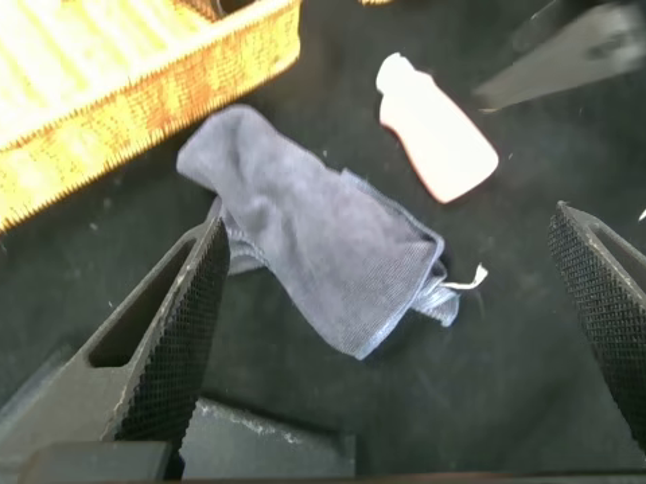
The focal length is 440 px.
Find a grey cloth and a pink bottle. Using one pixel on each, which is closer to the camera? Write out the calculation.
Grey cloth: at (349, 250), depth ≈ 24.4 cm
Pink bottle: at (450, 149), depth ≈ 30.7 cm
Depths: 24.4 < 30.7
Closer: grey cloth
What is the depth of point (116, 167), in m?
0.286
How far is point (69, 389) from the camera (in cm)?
7.6
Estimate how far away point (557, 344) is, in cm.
29.3
